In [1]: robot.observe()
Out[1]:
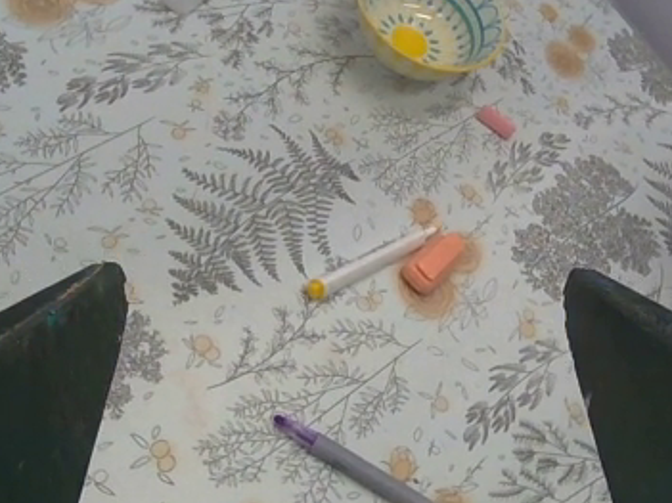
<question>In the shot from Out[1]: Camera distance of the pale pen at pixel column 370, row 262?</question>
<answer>47.9 centimetres.</answer>
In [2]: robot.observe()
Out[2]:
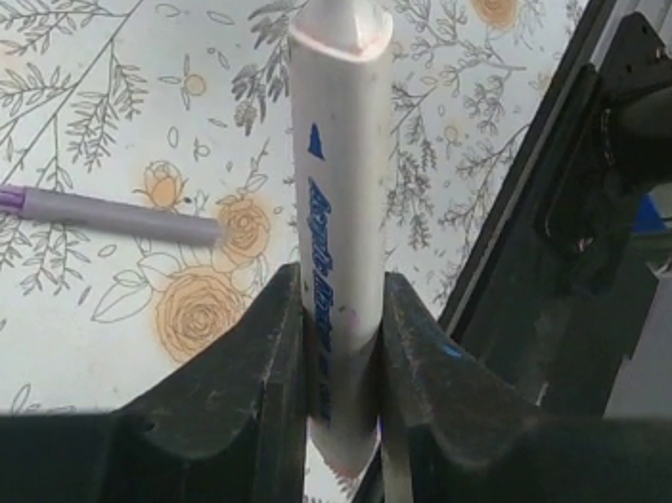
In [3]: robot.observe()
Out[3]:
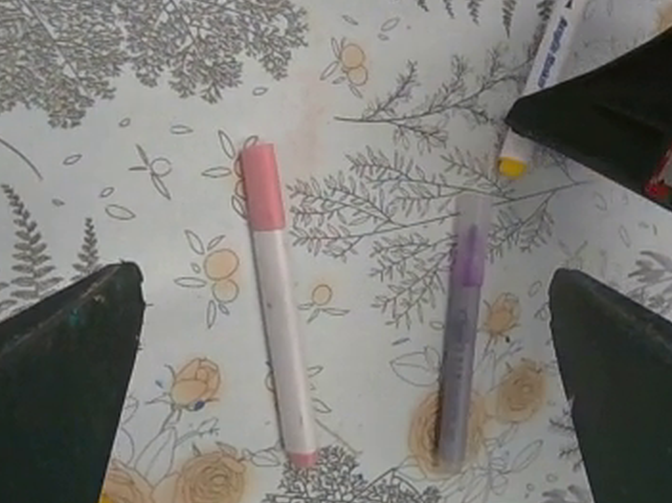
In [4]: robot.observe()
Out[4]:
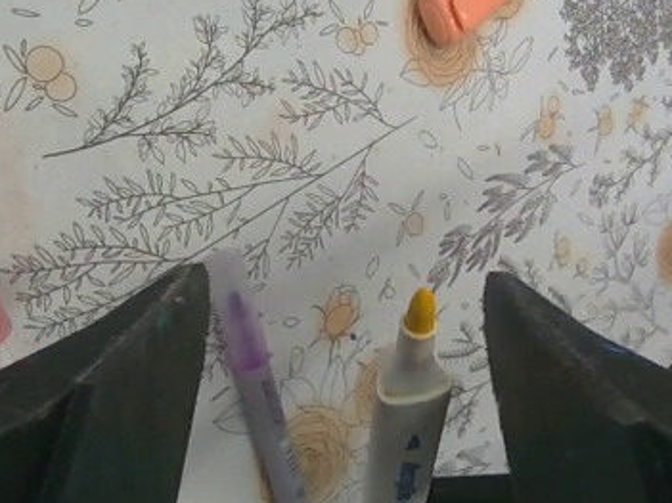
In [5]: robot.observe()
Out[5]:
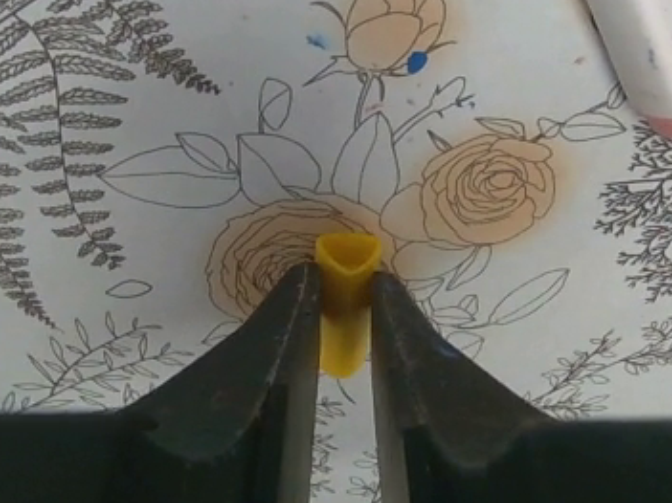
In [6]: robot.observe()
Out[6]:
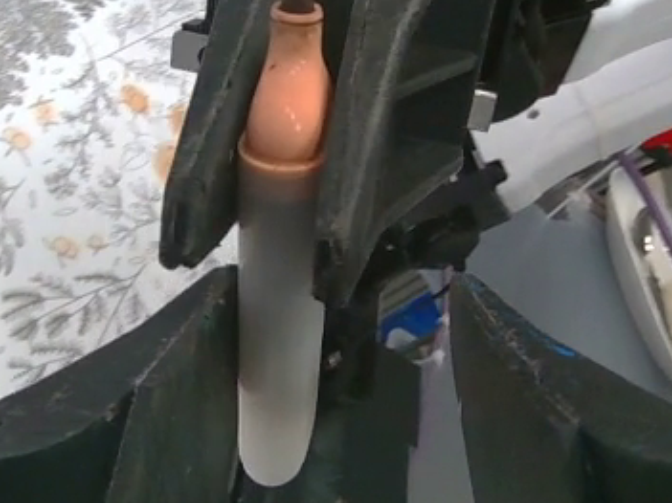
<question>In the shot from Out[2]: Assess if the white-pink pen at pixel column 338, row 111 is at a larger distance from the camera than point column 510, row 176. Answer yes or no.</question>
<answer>No.</answer>
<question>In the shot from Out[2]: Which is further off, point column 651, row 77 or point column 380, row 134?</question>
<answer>Point column 651, row 77.</answer>
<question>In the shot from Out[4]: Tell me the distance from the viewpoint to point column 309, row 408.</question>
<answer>27.7 centimetres.</answer>
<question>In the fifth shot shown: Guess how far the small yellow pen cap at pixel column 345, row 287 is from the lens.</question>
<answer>14.5 centimetres.</answer>
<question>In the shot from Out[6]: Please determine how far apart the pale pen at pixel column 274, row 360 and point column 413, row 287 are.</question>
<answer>42.6 centimetres.</answer>
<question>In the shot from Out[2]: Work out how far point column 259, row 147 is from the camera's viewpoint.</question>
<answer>33.3 centimetres.</answer>
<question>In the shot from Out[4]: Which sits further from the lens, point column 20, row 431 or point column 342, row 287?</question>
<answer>Point column 342, row 287.</answer>
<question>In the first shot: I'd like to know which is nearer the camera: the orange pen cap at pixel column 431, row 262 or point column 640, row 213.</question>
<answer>The orange pen cap at pixel column 431, row 262.</answer>
